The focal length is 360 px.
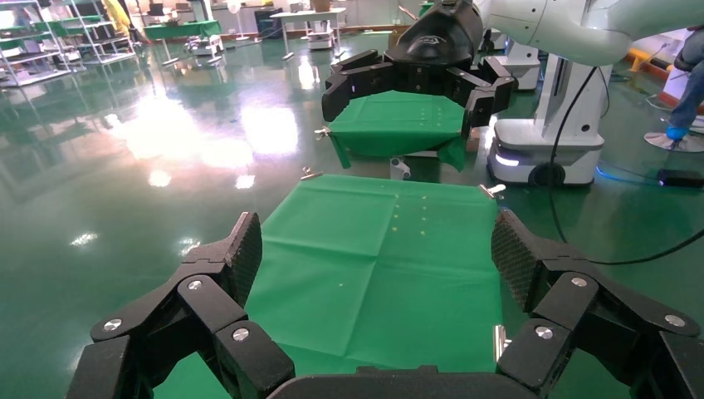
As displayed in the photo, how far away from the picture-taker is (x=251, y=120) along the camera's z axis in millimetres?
3337

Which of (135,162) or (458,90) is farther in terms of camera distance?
(135,162)

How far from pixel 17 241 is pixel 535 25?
2525mm

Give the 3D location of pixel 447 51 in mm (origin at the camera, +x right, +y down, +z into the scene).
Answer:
(80, -128, 302)

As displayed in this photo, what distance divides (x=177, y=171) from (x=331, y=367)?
7.647 feet

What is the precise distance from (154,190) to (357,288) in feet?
6.768

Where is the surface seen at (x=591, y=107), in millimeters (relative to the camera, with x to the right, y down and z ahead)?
(1200, -484, 1800)

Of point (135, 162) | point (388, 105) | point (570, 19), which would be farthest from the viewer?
point (135, 162)

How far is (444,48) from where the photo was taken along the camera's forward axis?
302 millimetres

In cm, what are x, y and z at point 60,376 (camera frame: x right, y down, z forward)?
(-104.4, 61.4, 127.8)

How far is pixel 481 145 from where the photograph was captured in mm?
2538

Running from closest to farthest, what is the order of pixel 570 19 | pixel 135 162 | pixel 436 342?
pixel 570 19 < pixel 436 342 < pixel 135 162

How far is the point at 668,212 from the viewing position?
1.808m

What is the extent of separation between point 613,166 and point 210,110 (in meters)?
3.384

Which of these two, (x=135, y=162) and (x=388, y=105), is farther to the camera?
(x=135, y=162)

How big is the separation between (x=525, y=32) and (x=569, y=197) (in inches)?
67.93

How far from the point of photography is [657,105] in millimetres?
3100

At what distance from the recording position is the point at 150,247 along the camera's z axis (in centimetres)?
186.4

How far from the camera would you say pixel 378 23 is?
581.4cm

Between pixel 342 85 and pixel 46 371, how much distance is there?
64.56 inches

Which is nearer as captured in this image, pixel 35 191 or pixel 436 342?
pixel 436 342

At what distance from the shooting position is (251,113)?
3.473 m

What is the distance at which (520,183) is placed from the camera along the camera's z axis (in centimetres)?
204.3
